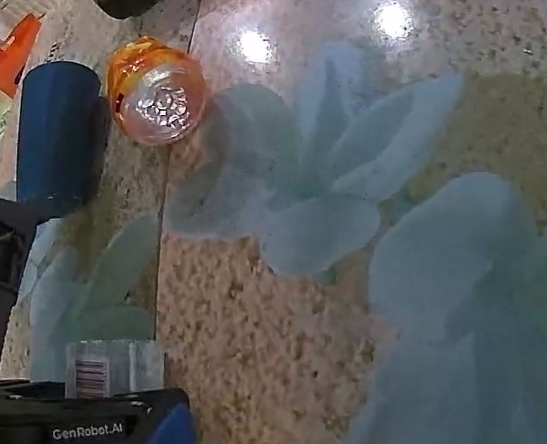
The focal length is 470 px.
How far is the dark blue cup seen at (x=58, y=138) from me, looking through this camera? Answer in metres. About 0.335 metres from the camera.
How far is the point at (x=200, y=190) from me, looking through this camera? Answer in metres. About 0.300 metres from the camera.
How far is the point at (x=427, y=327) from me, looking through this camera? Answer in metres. About 0.206 metres from the camera.
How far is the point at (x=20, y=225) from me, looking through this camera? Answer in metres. About 0.178 metres from the camera.
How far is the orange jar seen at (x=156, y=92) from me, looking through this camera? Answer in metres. About 0.279 metres from the camera.
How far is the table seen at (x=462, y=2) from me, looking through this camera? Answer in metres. About 0.246 metres from the camera.
